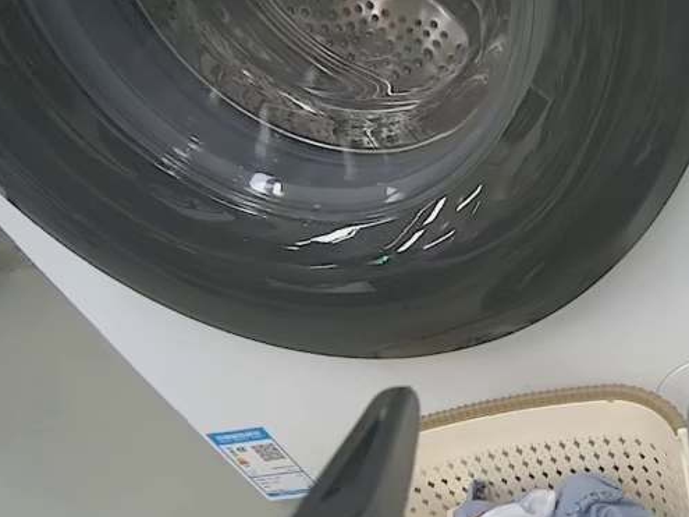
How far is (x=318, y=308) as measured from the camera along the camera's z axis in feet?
1.59

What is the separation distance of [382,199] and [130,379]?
761 mm

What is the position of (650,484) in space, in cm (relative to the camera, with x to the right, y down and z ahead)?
(22.7, 17.2, 48.4)

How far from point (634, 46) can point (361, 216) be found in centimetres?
21.0

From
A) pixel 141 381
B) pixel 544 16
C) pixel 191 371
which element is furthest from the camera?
pixel 141 381

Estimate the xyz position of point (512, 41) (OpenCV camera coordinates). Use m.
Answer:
(0.093, -0.122, 0.384)

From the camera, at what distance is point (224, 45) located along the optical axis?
1.574 feet

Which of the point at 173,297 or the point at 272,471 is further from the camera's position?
the point at 272,471

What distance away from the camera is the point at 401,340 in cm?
47.8

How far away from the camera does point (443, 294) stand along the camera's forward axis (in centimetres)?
44.0

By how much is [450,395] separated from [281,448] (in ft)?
0.61

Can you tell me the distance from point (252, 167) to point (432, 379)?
0.665 ft

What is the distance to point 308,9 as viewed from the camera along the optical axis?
1.478 feet

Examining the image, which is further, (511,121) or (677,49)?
(511,121)

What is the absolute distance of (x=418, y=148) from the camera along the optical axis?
45.8 centimetres

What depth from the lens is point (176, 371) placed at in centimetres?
62.7

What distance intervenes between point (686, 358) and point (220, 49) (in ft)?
1.23

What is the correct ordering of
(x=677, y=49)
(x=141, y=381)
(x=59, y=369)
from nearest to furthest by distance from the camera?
(x=677, y=49), (x=141, y=381), (x=59, y=369)

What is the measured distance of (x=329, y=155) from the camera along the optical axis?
49.4 cm

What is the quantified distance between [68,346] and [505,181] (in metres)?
1.09

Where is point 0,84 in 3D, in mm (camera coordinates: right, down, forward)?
(-195, -101, 474)

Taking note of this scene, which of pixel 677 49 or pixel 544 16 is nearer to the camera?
pixel 677 49

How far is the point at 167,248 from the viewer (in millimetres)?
501
